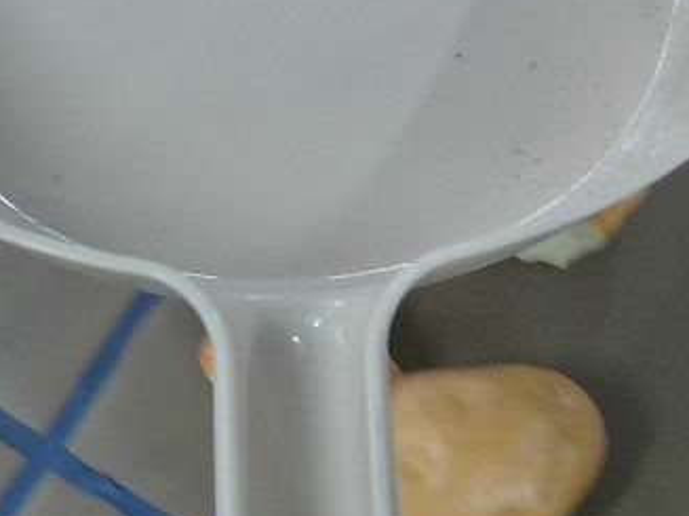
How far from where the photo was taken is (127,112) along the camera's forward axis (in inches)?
9.65

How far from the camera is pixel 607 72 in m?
0.248

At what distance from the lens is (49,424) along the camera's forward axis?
13.79 inches

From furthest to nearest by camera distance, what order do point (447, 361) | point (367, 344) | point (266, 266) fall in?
point (447, 361) > point (266, 266) > point (367, 344)

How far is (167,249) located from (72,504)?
0.157 meters

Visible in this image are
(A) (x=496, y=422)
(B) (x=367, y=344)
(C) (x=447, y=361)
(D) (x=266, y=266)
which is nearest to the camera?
(B) (x=367, y=344)

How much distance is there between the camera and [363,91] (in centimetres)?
25.1

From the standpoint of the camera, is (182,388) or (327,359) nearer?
(327,359)

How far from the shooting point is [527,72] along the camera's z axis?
250mm

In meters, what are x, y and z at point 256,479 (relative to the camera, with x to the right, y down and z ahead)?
(-0.014, 0.036, 0.158)

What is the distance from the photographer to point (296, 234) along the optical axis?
239 millimetres

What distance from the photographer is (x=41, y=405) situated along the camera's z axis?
351 millimetres

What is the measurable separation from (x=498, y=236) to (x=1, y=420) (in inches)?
9.34

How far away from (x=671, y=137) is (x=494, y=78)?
50 millimetres

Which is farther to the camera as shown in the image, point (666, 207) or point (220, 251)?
point (666, 207)

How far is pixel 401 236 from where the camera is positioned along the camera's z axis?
0.778 feet

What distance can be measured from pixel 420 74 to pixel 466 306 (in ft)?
0.450

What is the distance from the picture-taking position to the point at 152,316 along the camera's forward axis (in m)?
0.358

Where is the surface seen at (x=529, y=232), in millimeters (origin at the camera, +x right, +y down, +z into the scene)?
(33, -4, 183)

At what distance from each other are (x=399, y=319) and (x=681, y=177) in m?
0.117

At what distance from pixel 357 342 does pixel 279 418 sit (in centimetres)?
1.9

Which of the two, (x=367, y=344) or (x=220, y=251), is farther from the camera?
(x=220, y=251)

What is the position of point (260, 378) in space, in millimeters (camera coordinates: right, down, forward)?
(-14, 20, 166)
